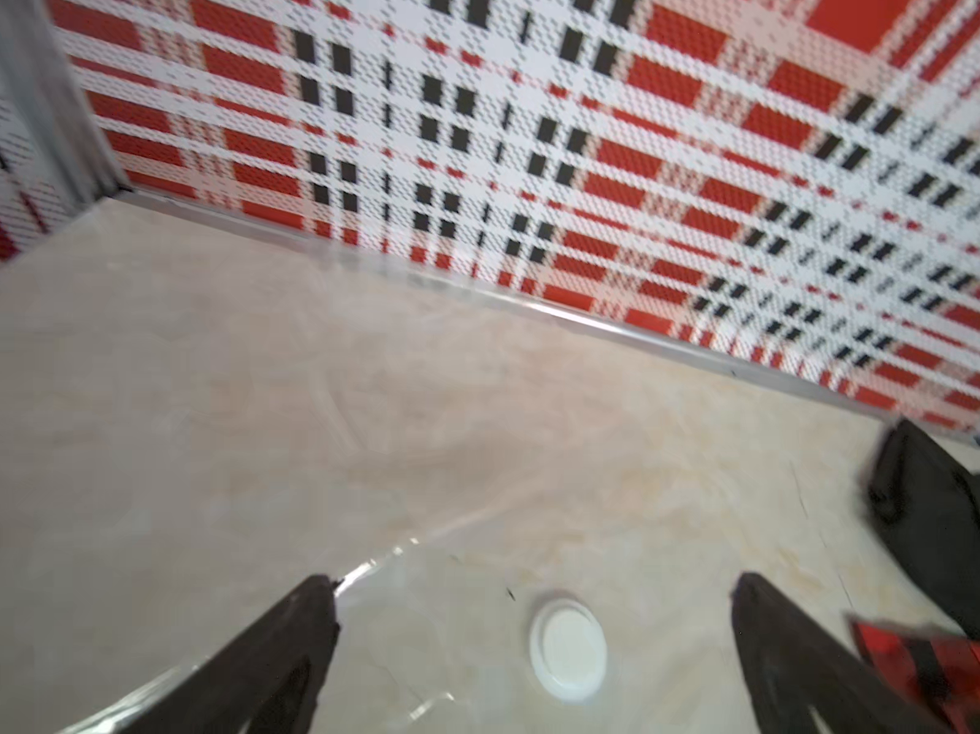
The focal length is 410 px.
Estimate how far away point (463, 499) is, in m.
0.327
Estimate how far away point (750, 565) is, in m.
0.362
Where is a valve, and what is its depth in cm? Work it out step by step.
Pixel: (568, 649)
Opposite edges: (527, 647), (608, 647)
Size in pixels = 608 - 527 = 81 px
True size ≈ 5.8 cm
Depth = focal length × true size / size in pixels = 410 × 5.8 / 81 = 29.4 cm
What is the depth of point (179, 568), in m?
0.254
